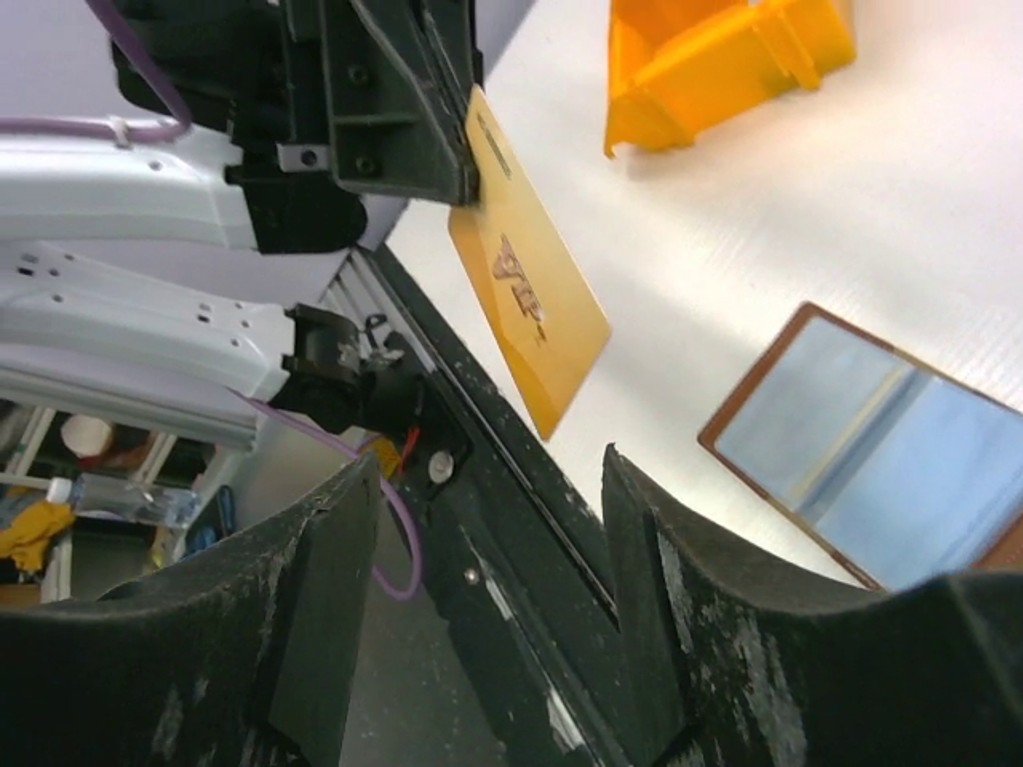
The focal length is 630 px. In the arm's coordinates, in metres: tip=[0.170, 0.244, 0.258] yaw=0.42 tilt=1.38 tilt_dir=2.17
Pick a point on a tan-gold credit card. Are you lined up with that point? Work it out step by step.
Tan-gold credit card: pixel (545, 315)
Where the gripper would land if lowered vertically: (835, 576)
Offset right in the image ~ 0.018 m (as if seen from straight overhead; perspective puts the point's pixel left of the landing spot)
Offset up in the image ~ 0.035 m
Image right, in the arm's axes = (cos(yaw), sin(yaw)) = (cos(0.42), sin(0.42)) = (0.913, 0.408)
Image up, in the arm's axes = (-sin(yaw), cos(yaw)) = (-0.408, 0.913)
Move = offset right * image right + offset up * image up = 0.018 * (0.913, 0.408) + 0.035 * (-0.408, 0.913) = (0.002, 0.039) m
Goal = tip + move = (0.170, 0.244) + (0.002, 0.039) = (0.172, 0.283) m
Length of the move = sqrt(0.002**2 + 0.039**2) = 0.039 m
Lined up (within 0.02 m)? 0.039 >= 0.02, so no
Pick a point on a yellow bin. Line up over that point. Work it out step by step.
Yellow bin: pixel (691, 63)
Where the gripper would land if lowered vertically: (835, 576)
Offset right in the image ~ 0.005 m (as if seen from straight overhead; perspective puts the point's pixel left of the landing spot)
Offset up in the image ~ 0.300 m
Image right, in the arm's axes = (cos(yaw), sin(yaw)) = (cos(0.42), sin(0.42)) = (0.913, 0.408)
Image up, in the arm's axes = (-sin(yaw), cos(yaw)) = (-0.408, 0.913)
Move = offset right * image right + offset up * image up = 0.005 * (0.913, 0.408) + 0.300 * (-0.408, 0.913) = (-0.118, 0.276) m
Goal = tip + move = (0.170, 0.244) + (-0.118, 0.276) = (0.052, 0.520) m
Length of the move = sqrt((-0.118)**2 + 0.276**2) = 0.300 m
Lined up before moving (within 0.02 m)? 0.300 >= 0.02, so no
